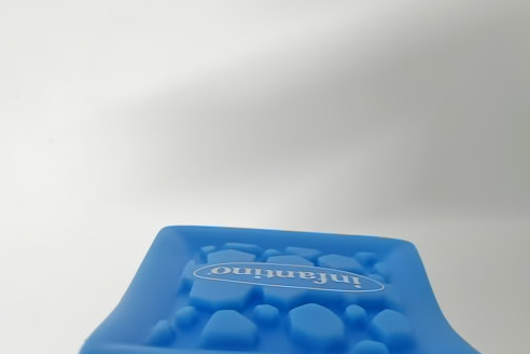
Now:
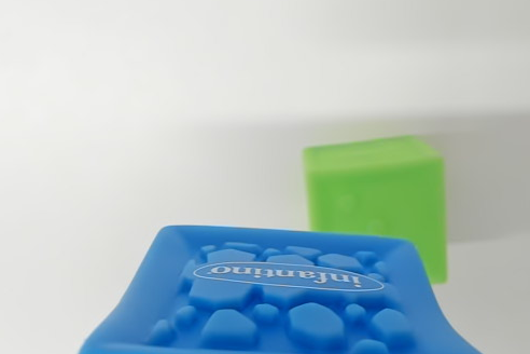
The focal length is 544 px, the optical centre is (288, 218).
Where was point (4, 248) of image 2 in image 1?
hidden
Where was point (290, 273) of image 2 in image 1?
moved
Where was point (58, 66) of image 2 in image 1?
[241, 72]
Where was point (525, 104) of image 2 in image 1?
out of view
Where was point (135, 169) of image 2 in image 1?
[352, 167]
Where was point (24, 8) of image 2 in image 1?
[187, 15]
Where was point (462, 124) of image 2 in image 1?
out of view
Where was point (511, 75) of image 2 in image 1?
out of view
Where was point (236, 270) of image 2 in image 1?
moved
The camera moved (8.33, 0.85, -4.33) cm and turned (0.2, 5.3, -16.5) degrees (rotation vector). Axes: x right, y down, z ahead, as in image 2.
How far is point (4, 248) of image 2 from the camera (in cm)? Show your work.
Match in image 1: hidden, so can't triangulate
Depth ~ 27.3 cm
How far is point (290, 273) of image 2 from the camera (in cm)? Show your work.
Match in image 1: it moved, so can't triangulate
Depth ~ 9.3 cm
